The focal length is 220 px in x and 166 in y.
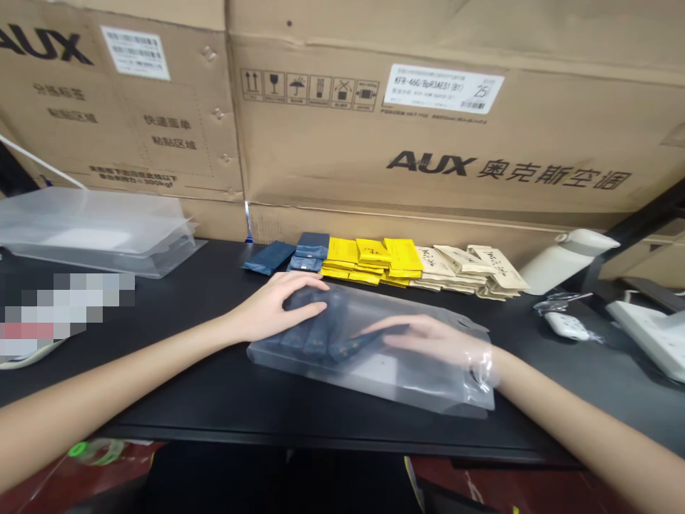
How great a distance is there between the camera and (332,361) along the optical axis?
22.3 centimetres

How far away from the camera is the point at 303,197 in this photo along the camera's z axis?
16.24 inches

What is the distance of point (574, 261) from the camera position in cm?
43.8

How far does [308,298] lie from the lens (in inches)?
11.81

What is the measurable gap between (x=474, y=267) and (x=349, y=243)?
0.221m

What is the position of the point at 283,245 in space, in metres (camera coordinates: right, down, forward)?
(-0.121, -0.030, 0.448)

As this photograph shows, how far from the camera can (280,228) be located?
46.5 cm

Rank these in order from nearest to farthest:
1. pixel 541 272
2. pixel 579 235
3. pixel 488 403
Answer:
pixel 488 403, pixel 579 235, pixel 541 272

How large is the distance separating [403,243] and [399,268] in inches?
3.20

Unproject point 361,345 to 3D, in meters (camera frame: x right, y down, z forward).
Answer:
(0.021, 0.128, 0.248)

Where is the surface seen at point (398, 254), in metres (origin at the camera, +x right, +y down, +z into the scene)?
(0.103, -0.006, 0.423)

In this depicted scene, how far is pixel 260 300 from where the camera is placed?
242 millimetres

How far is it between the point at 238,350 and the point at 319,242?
0.247 meters

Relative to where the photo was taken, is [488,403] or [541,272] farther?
[541,272]

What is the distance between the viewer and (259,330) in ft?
0.736

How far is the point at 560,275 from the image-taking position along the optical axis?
1.507 feet

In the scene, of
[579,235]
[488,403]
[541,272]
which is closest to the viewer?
[488,403]

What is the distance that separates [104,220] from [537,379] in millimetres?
584

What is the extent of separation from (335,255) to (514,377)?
0.298 meters

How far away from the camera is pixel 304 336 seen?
24.5cm

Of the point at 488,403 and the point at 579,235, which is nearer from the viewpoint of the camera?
the point at 488,403

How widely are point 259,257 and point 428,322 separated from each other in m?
0.300

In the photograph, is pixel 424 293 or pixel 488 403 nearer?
pixel 488 403
